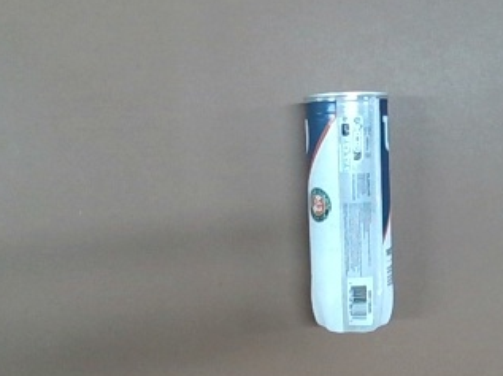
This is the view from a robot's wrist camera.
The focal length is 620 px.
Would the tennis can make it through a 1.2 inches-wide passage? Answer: No.
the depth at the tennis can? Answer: 20.7 inches.
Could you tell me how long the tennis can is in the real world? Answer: 8.1 inches.
